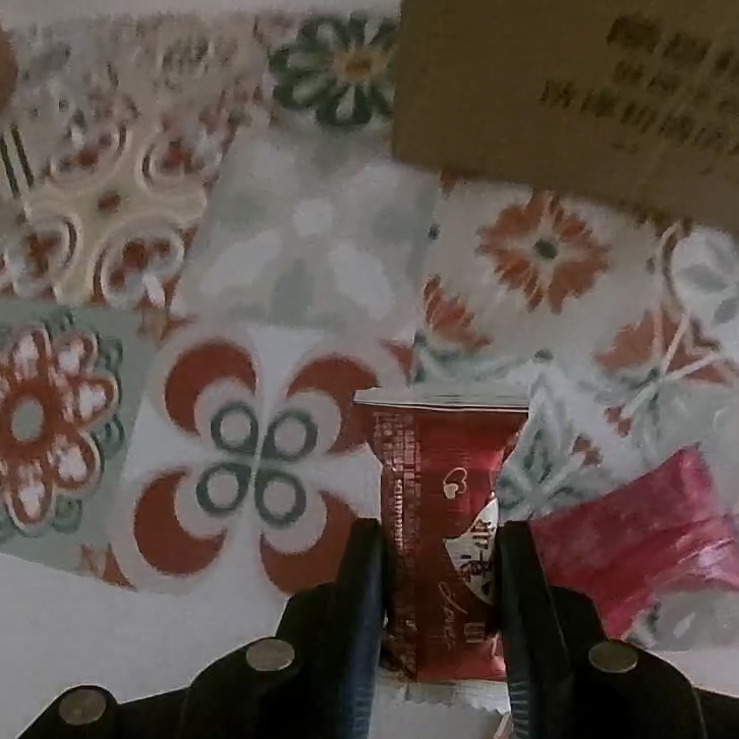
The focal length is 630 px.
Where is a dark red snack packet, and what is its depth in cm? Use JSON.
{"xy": [441, 504], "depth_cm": 10.9}
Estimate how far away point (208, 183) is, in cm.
24.0
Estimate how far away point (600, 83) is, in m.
0.191
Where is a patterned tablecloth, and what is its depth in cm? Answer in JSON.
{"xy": [41, 402], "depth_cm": 19.6}
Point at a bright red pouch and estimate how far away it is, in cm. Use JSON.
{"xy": [646, 539], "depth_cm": 17.4}
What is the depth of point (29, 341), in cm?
20.5
